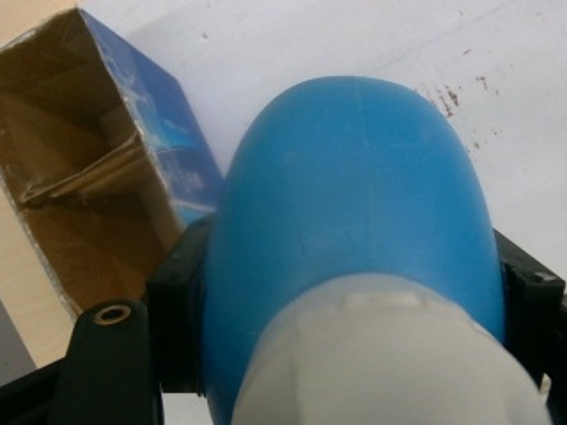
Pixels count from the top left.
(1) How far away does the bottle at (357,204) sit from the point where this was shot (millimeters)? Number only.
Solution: 76
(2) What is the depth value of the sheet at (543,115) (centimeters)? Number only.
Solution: 38.4
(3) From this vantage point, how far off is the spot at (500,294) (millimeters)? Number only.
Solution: 81
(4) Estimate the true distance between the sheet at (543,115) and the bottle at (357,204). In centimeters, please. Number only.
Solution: 41.1
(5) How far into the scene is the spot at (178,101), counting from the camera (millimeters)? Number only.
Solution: 371
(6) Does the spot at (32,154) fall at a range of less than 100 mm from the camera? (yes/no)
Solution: no
